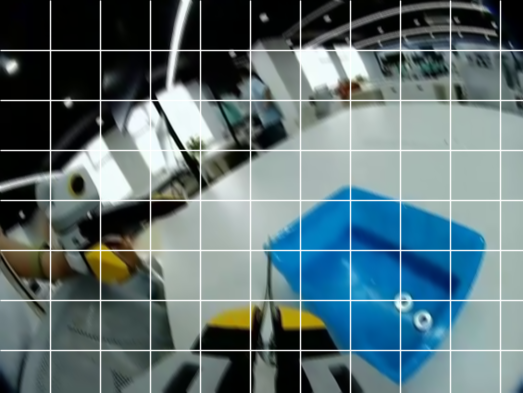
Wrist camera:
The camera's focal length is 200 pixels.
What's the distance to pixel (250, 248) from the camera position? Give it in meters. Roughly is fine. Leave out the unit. 0.28
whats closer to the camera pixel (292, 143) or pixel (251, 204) pixel (251, 204)
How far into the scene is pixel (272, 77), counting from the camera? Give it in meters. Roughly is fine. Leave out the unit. 3.30
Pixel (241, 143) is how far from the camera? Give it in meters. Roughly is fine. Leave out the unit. 2.19
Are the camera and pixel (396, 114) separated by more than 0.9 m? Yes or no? no
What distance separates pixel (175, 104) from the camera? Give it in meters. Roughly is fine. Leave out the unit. 3.47
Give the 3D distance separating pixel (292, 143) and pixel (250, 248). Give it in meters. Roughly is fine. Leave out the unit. 0.58
